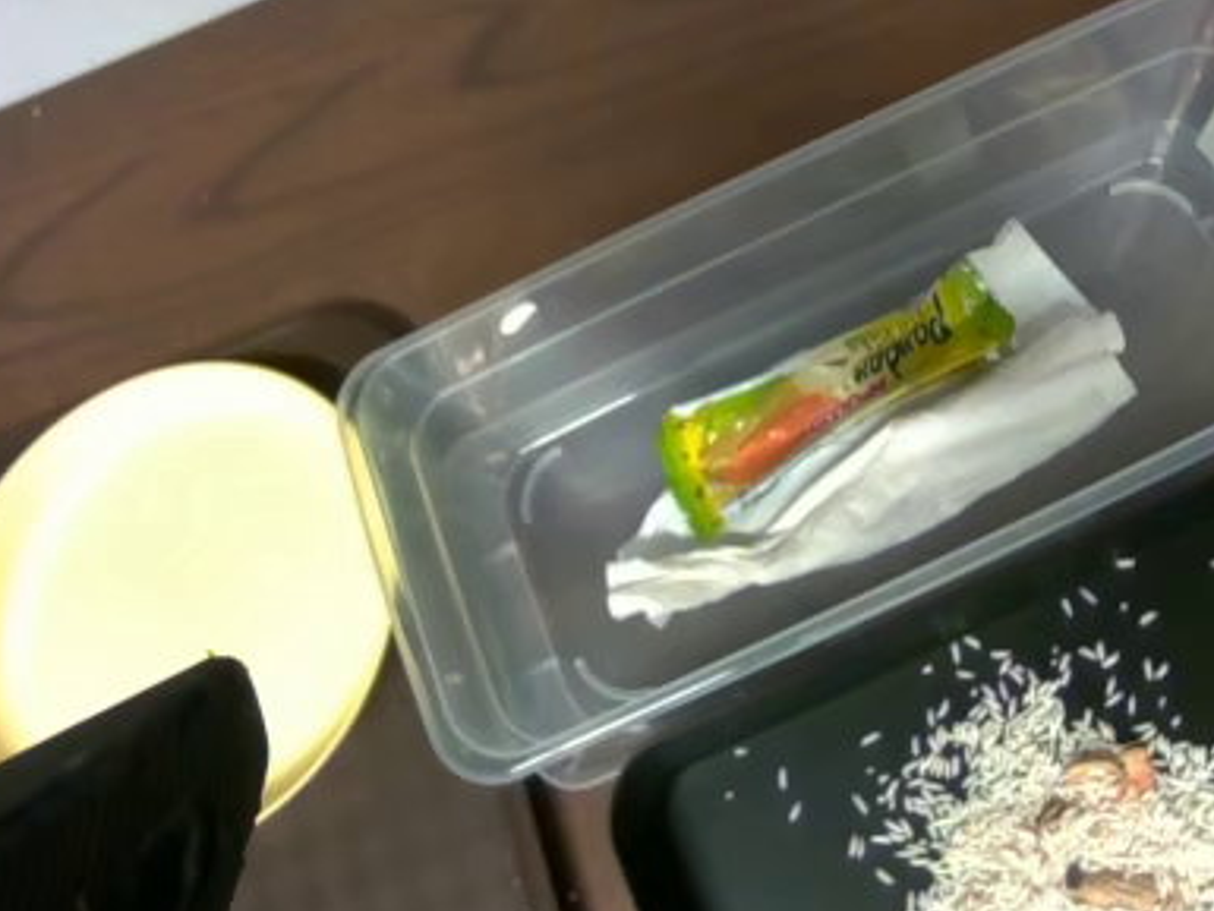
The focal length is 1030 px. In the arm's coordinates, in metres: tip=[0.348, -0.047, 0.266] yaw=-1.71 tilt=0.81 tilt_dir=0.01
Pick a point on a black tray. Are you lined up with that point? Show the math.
Black tray: pixel (745, 877)
Going straight down, the gripper lands at: (876, 773)
Offset right in the image ≈ -0.045 m
Offset up in the image ≈ -0.033 m
Image right, in the arm's axes = (cos(yaw), sin(yaw)) = (cos(-1.71), sin(-1.71)) = (-0.139, -0.990)
Image up, in the arm's axes = (-sin(yaw), cos(yaw)) = (0.990, -0.139)
Move = offset right × image right + offset up × image up = -0.045 × (-0.139, -0.990) + (-0.033) × (0.990, -0.139) = (-0.026, 0.049) m
Target = tip + move = (0.348, -0.047) + (-0.026, 0.049) = (0.322, 0.002) m
Distance to move = √((-0.026)² + 0.049²) = 0.055 m
Lined up (within 0.02 m)? 0.055 ≥ 0.02, so no
